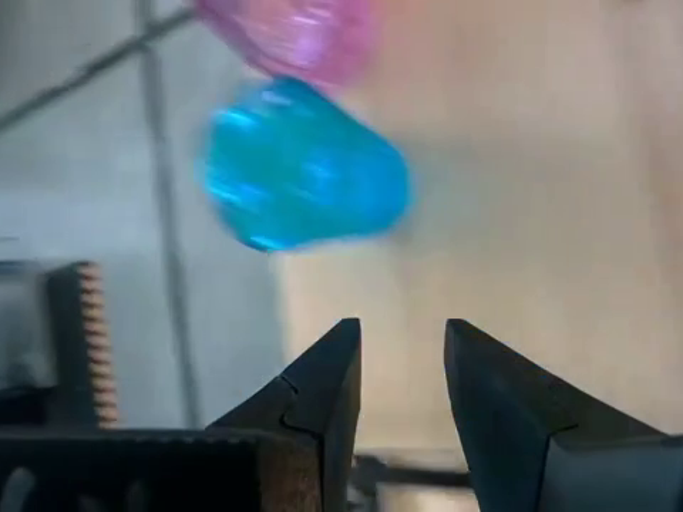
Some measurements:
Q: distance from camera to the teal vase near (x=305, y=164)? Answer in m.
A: 0.174m
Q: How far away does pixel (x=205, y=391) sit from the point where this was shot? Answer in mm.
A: 1796mm
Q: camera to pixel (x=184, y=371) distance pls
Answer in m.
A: 1.860m
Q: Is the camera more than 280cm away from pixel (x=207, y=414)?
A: nope
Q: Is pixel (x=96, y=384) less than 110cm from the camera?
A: nope
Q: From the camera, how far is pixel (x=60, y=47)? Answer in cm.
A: 228.7cm
